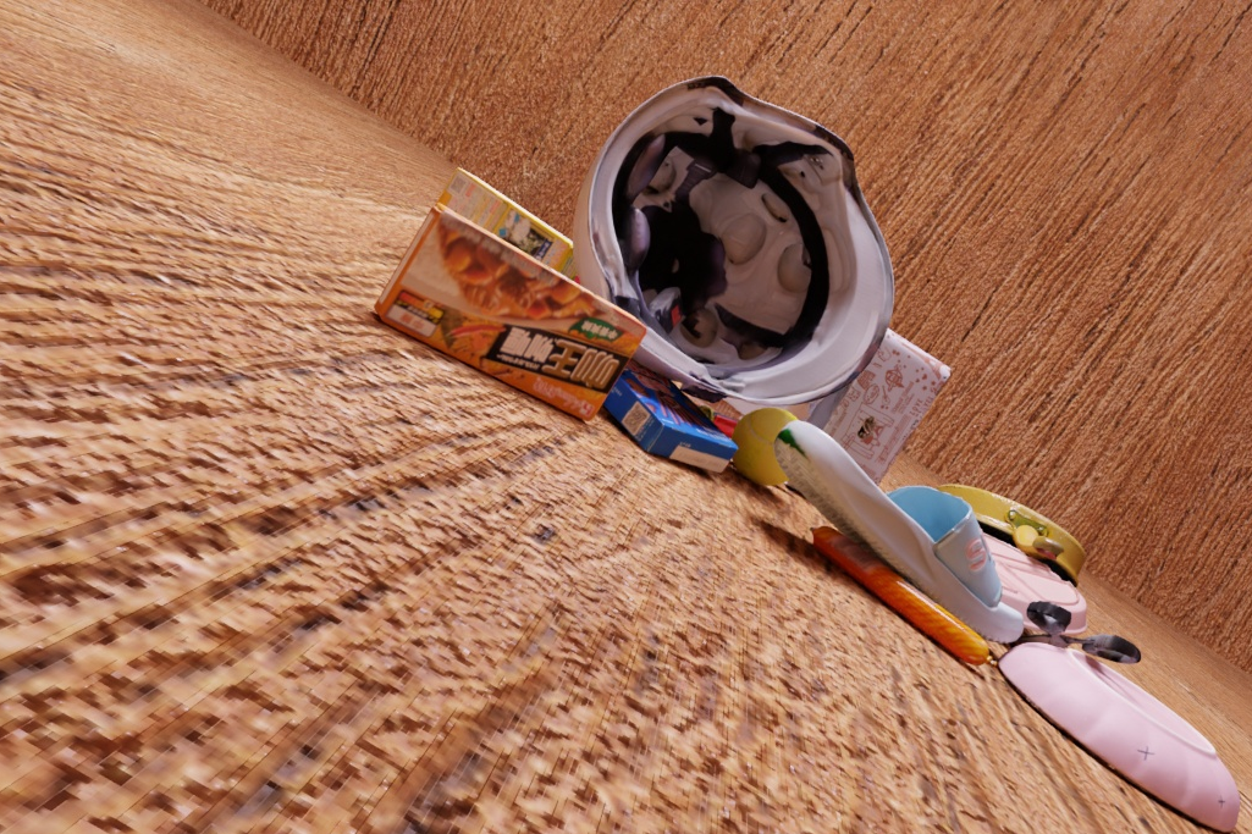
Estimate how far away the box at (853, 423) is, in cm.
111.7
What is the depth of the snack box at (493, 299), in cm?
69.5
